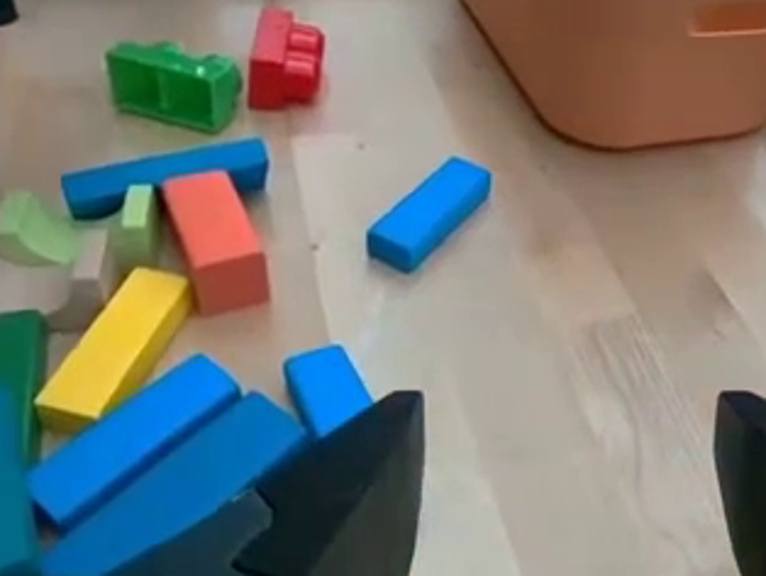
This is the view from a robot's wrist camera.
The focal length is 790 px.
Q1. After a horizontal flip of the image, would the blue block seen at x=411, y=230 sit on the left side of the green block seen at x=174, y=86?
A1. Yes

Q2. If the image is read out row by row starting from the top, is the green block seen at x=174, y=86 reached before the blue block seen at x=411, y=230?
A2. Yes

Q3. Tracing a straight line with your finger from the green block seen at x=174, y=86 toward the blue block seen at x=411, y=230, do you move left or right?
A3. Right

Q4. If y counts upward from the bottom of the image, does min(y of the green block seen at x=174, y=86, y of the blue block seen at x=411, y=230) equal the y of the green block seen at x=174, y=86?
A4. No

